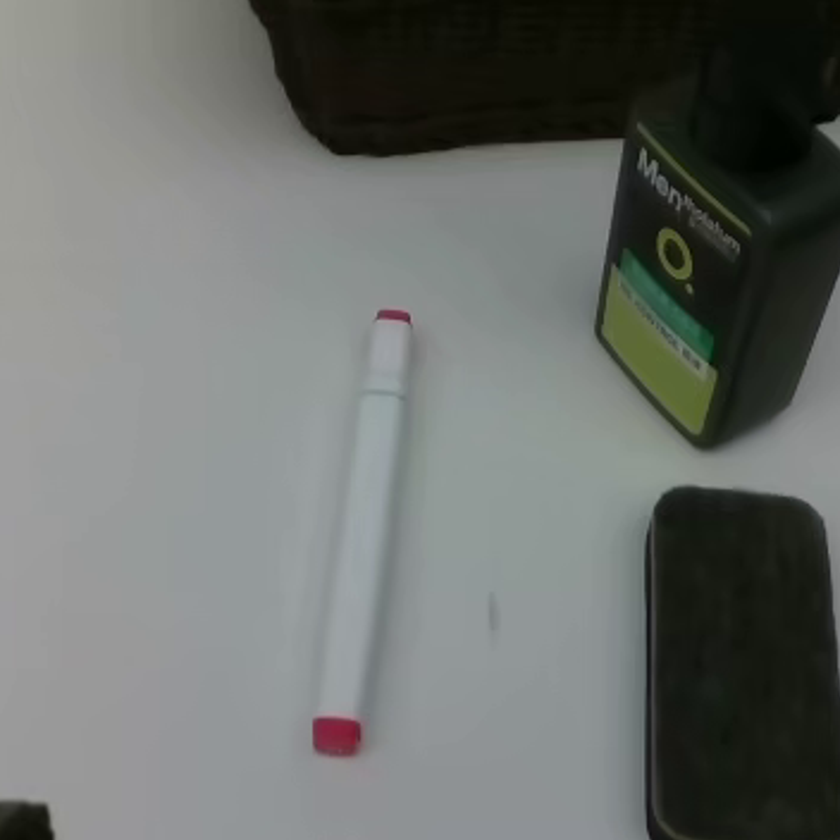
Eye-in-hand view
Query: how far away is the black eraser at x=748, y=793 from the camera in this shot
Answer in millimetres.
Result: Depth: 365 millimeters.
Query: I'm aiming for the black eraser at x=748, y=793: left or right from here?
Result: The black eraser at x=748, y=793? right.
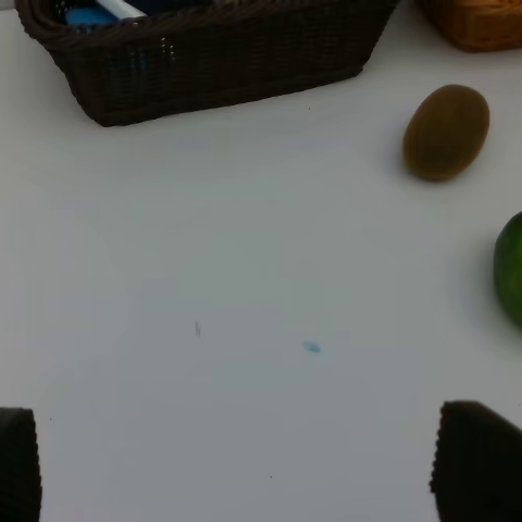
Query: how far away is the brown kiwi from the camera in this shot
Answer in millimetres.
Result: Depth: 464 millimeters.
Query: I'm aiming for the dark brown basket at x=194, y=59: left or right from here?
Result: The dark brown basket at x=194, y=59? left.
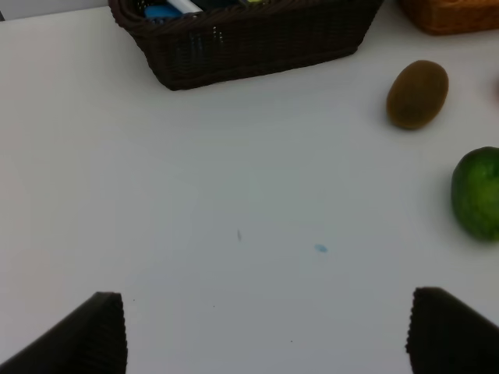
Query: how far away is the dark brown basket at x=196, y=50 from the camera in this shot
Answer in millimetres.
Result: Depth: 472 millimeters.
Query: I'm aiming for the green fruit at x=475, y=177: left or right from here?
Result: The green fruit at x=475, y=177? right.
